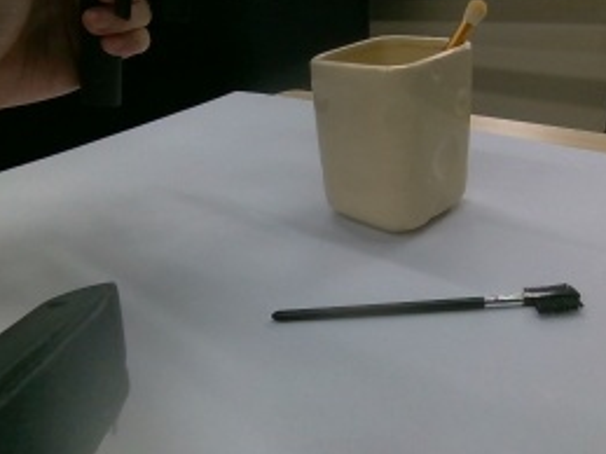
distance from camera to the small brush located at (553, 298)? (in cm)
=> The small brush located at (553, 298) sits about 26.3 cm away.
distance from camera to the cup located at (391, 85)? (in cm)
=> The cup located at (391, 85) sits about 28.1 cm away.
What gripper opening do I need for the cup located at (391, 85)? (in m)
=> I'd put it at 0.097 m.
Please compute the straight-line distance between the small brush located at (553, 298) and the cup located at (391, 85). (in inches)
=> Estimated: 5.7 in.
